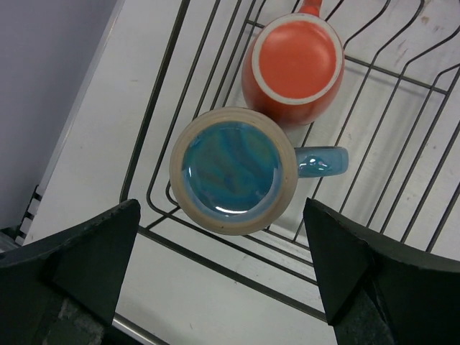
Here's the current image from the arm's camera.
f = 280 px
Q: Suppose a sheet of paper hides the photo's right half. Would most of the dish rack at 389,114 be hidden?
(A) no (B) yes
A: B
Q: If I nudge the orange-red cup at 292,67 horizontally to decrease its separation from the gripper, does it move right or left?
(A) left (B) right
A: A
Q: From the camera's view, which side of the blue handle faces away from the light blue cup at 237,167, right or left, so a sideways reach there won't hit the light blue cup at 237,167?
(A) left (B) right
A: B
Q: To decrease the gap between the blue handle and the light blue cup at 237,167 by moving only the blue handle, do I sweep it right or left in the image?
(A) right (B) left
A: B
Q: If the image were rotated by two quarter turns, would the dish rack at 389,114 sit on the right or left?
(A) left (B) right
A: A
